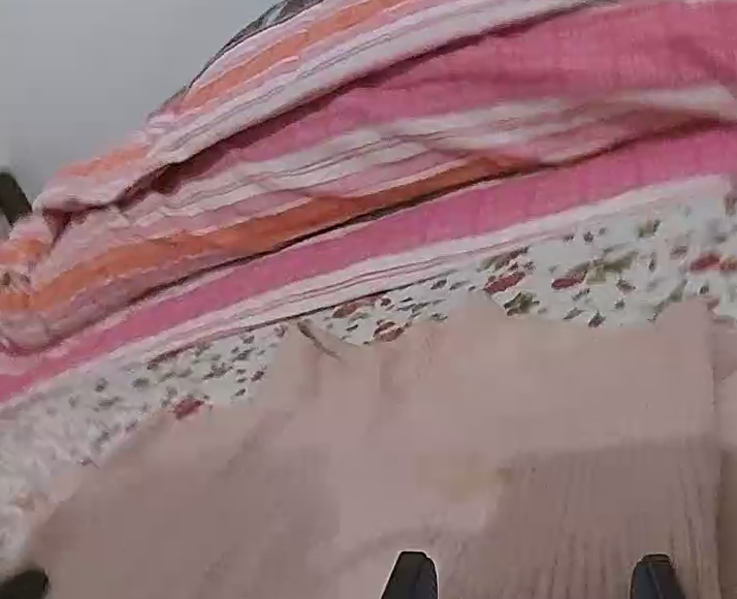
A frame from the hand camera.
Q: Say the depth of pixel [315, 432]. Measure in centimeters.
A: 28.0
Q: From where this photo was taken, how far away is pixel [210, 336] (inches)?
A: 21.9
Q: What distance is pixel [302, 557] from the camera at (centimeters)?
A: 20.5
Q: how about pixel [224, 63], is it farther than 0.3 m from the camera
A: yes
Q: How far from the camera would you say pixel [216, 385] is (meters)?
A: 0.462
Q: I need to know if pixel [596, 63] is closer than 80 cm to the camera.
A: yes
